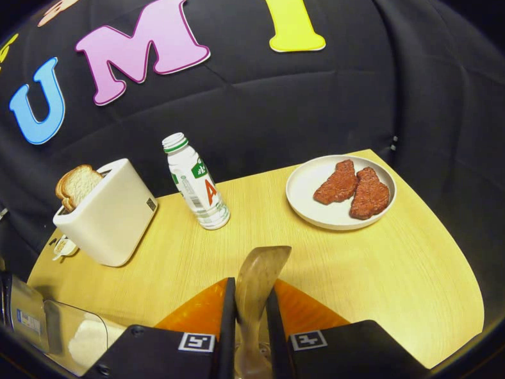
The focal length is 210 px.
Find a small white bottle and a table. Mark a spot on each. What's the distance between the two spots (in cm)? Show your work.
Small white bottle: pixel (196, 179), depth ≈ 32.1 cm
Table: pixel (381, 273), depth ≈ 20.4 cm
Offset across the image ≈ 29.2 cm
Depth offset = 32.1 − 20.4 = 11.7 cm
Distance = √(offset across the image² + depth offset²) = √(29.2² + 11.7²) = 31.5 cm
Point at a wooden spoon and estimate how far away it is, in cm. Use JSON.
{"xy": [261, 270], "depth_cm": 10.8}
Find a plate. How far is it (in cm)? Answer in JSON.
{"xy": [306, 199], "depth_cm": 36.1}
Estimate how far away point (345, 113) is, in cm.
53.2
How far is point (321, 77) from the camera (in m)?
0.465
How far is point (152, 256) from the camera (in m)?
0.356
